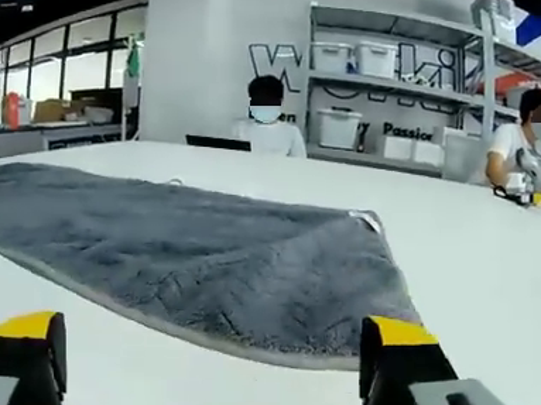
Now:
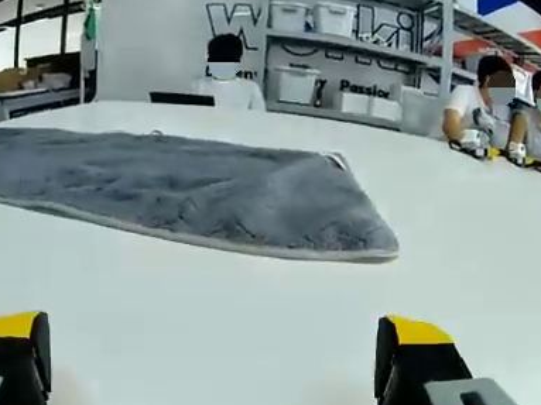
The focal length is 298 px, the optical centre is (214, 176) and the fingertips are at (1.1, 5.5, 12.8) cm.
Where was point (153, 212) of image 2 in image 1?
[129, 287]
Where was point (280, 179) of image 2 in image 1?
[293, 252]
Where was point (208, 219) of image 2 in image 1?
[190, 303]
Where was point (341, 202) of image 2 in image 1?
[363, 286]
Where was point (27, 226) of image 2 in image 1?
[7, 277]
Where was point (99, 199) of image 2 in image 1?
[80, 261]
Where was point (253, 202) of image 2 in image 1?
[250, 284]
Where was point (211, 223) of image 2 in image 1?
[191, 310]
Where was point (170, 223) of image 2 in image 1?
[144, 303]
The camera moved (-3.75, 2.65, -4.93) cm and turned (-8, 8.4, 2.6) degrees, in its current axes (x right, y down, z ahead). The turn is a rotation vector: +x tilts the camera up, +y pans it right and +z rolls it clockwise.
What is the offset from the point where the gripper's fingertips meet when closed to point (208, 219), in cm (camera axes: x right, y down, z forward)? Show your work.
Same point in image 1: (190, 303)
Lens distortion: small
Without the rotation = (190, 303) rotated by (8, -8.4, -2.6) degrees = (152, 260)
Shift in x = 152 - 208 = -56 px
Pixels from centre = 152 - 214 = -62 px
Depth = (focal length * move right - pixels from centre * move ahead) / shift = (298 * (-3.75) - (-62) * (-4.93)) / (-56) = (-1117.5 - 305.66) / (-56) = -1423.16 / (-56) = 25.4 cm
Right of the camera = (x - centre x) * depth / focal length = (208 - 214) * 25.4 / 298 = -0.5 cm
Down from the camera = (y - centre y) * depth / focal length = (219 - 176) * 25.4 / 298 = 3.7 cm
Offset = (right, down, depth) - fingertips = (-0.5, 3.7, 25.4) - (1.1, 5.5, 12.8) = (-1.6, -1.8, 12.6) cm
Is that point where the fingertips would close? no
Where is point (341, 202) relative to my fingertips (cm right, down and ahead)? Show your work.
Same point in image 1: (363, 286)
Lens distortion: too large to triangulate
Estimated depth: about 28.9 cm
Right of the camera: about 13.1 cm
Down from the camera: about 2.7 cm
Offset = (right, down, depth) - fingertips = (13.1, 2.7, 28.9) - (1.1, 5.5, 12.8) = (12.0, -2.8, 16.1) cm
Is that point where the fingertips would close? no
